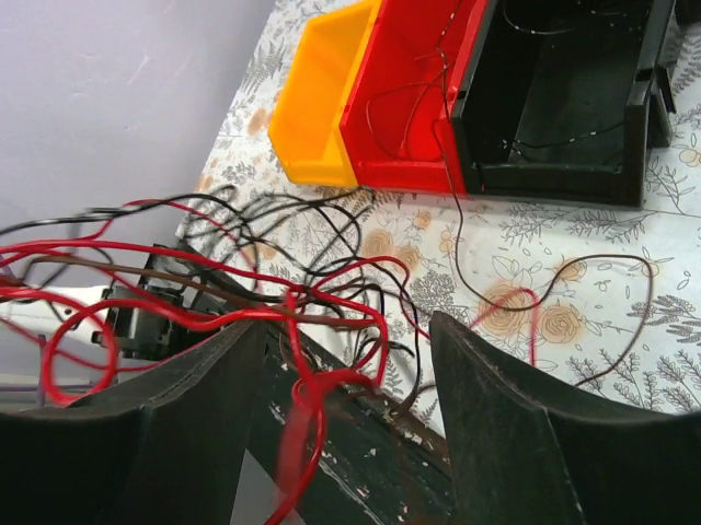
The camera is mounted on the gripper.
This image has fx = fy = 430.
The range from the camera to point <2, 116> is 23.8 inches.
Going straight from point <2, 116> to point <588, 61> covers 28.9 inches.
Ranking point <587, 330> and point <588, 61> by depth, the farther comes out as point <588, 61>.
From the viewpoint of this photo, point <351, 312> is 16.8 inches away.
